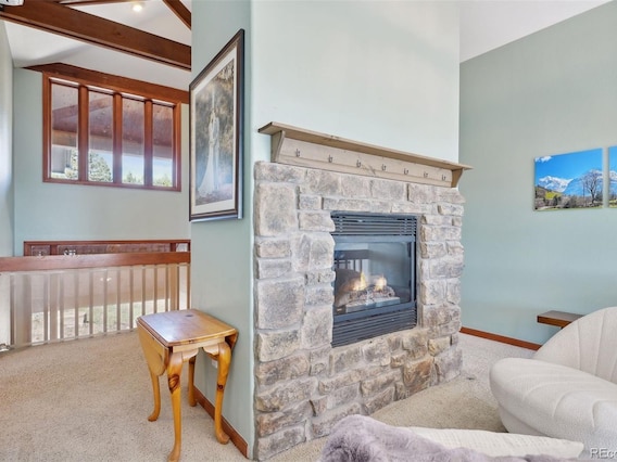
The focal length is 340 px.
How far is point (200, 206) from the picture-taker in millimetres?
2317

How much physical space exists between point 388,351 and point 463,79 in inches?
136

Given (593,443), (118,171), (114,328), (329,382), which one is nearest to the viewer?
(593,443)

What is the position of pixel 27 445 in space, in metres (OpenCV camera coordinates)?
(-1.55, 1.18, 1.90)

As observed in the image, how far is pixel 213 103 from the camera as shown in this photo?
215 cm

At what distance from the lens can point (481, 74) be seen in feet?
12.8

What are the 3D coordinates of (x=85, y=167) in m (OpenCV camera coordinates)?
(-3.28, -0.94, 5.06)

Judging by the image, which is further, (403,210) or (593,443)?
(403,210)

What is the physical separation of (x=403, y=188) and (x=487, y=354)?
6.88ft

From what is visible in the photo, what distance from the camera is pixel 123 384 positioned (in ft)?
8.69

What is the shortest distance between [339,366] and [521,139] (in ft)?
10.3

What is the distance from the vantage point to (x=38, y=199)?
15.6ft

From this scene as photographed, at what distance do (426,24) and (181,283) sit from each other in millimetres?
4327

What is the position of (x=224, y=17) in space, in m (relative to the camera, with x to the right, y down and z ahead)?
(-0.50, -1.28, 2.05)

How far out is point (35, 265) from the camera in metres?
3.49

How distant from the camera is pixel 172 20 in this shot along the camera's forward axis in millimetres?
4080

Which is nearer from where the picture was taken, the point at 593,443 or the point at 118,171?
the point at 593,443

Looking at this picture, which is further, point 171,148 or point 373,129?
point 171,148

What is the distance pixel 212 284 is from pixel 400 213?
1.38m

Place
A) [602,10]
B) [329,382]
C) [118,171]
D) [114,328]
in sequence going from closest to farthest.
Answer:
[329,382] → [602,10] → [114,328] → [118,171]

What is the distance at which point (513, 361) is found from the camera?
2.04 metres

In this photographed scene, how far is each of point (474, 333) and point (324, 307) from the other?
280 centimetres

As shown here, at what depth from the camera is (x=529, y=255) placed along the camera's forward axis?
3528 millimetres
